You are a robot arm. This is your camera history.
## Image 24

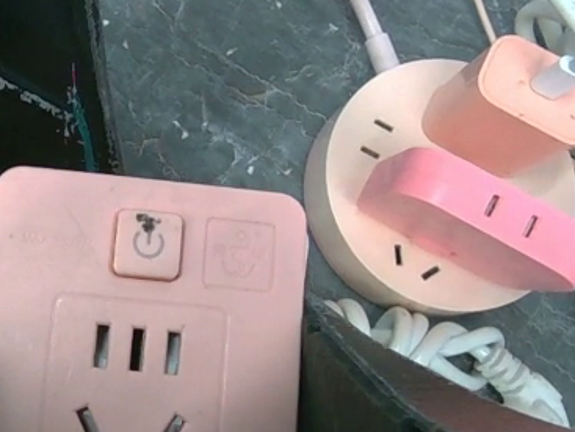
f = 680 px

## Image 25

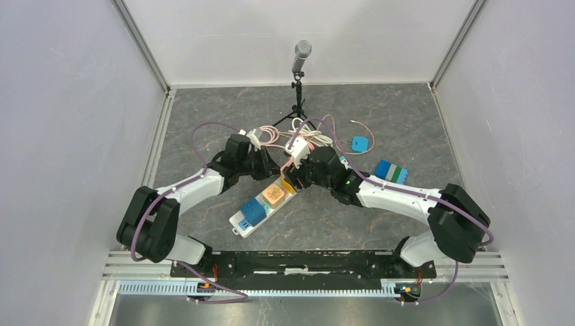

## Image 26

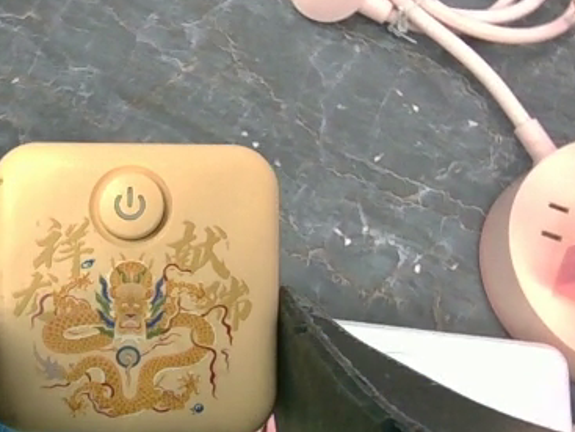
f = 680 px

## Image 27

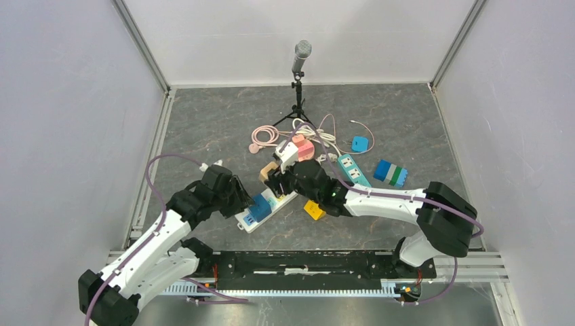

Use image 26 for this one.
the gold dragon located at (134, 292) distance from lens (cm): 12.3
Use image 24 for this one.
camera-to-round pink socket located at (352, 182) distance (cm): 26.8
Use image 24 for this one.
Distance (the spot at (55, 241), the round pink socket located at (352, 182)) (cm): 16.6
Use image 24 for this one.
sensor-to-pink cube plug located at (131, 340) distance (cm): 11.4
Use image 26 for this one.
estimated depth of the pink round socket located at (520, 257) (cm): 28.6
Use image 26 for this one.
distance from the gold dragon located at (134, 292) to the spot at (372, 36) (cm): 25.7
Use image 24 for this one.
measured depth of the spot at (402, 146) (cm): 27.6
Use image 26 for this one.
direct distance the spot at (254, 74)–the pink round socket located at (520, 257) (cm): 14.2
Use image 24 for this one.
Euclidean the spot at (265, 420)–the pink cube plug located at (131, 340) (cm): 2.7
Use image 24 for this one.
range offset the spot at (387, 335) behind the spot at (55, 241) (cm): 15.3
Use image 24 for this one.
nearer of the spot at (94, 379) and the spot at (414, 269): spot at (94, 379)
